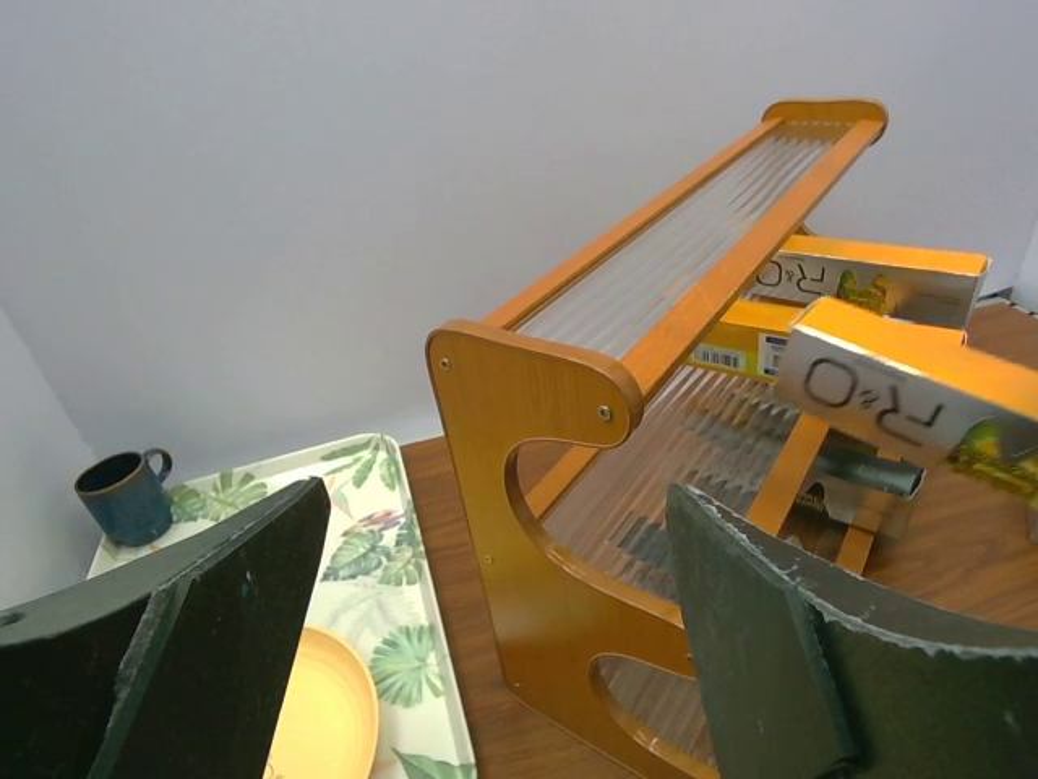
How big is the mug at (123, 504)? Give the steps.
Physical size: about 9.0 cm
Edges: (123, 453), (123, 544)
Size in the image = 544 - 453 = 91 px
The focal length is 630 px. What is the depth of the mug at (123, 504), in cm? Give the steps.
Distance = focal length * physical size / size in the image = 630 * 9.0 / 91 = 62.3 cm
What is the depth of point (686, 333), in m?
0.286
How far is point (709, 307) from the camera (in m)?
0.303
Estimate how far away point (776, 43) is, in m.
0.631
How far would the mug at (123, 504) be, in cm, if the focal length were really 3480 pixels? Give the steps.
Distance = focal length * physical size / size in the image = 3480 * 9.0 / 91 = 344.2 cm
